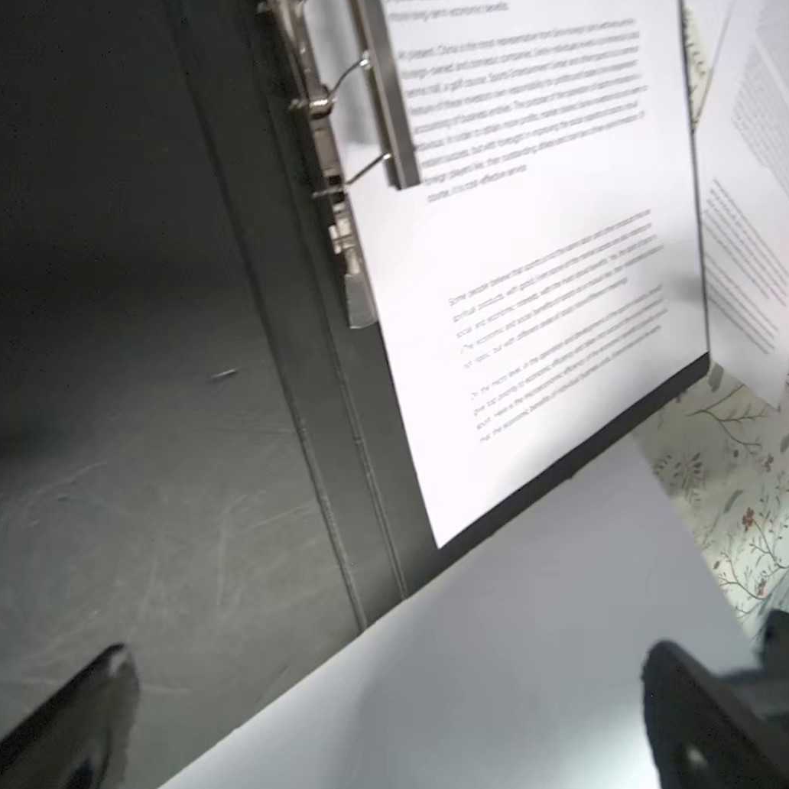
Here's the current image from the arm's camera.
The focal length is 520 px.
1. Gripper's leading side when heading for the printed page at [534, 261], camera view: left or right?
right
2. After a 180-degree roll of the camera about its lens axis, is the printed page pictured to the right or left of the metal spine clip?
left
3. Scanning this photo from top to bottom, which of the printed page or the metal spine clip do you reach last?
the printed page
